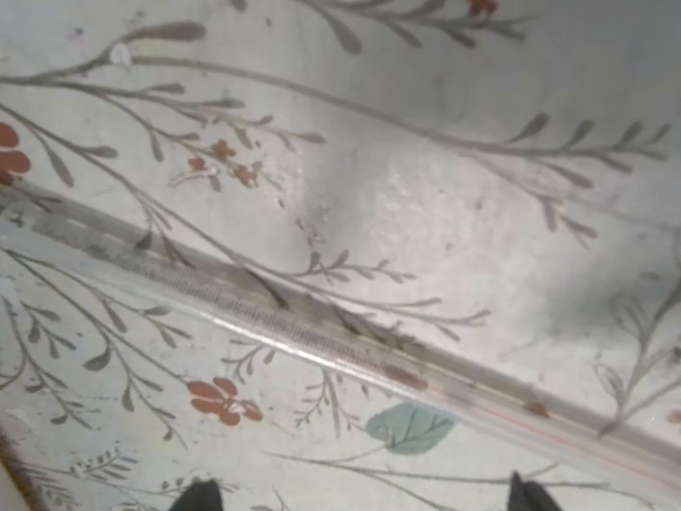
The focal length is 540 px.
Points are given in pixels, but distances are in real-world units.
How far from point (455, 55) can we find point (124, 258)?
0.08 m

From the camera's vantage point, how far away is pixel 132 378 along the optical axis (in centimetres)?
14.5

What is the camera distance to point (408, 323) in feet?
0.37

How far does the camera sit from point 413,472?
14.5 centimetres

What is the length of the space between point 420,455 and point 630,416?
0.166 feet

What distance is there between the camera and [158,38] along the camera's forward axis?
8.6 cm

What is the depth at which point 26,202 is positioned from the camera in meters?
0.11

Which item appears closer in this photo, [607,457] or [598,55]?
[598,55]

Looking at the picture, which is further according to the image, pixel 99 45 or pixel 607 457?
pixel 607 457

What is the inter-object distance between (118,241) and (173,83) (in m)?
0.04

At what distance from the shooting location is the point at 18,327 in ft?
0.47

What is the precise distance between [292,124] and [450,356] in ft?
0.19

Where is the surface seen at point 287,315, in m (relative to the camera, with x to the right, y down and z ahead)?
(-0.011, 0.011, 0.119)

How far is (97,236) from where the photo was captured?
11.6 centimetres

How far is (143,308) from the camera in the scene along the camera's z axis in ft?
0.42

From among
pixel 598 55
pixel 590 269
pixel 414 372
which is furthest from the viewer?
pixel 414 372

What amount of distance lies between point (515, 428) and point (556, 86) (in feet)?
0.26

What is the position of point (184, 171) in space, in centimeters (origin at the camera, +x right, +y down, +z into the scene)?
(-2.9, -1.5, 10.1)

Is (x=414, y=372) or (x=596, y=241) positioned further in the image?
(x=414, y=372)

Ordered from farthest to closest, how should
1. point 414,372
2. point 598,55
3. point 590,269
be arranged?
1. point 414,372
2. point 590,269
3. point 598,55

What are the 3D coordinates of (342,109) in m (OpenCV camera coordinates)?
(0.000, -0.023, 0.087)

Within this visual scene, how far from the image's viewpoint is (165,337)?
0.13m

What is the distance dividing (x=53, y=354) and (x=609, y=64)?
0.14 metres
